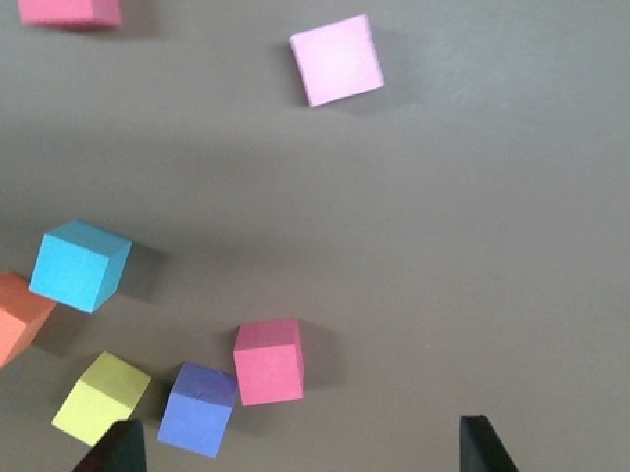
**Question:** On screen, relative to the pink block at [337, 60], is the red block at [269, 364] up or down?
**Answer:** Down

**Question:** Would the blue block at [81, 260] be to the right of the fingers in this picture?
**Answer:** No

**Question:** Which way — left or right — should the gripper slide to avoid the pink block at [337, 60]?
**Answer:** Left

**Question:** To bring the pink block at [337, 60] over to the blue block at [81, 260], does the robot need to move it down or up in the image?
**Answer:** Down

**Question:** Reply with right or left: which side of the red block at [269, 364] is the blue block at [81, 260] on in the image?
**Answer:** Left

**Question:** If someone slid the orange block at [0, 317] over to the pink block at [337, 60], would it travel up or down in the frame?
**Answer:** Up

**Question:** In the photo, is the orange block at [0, 317] further right or further left than the pink block at [337, 60]?
**Answer:** Left

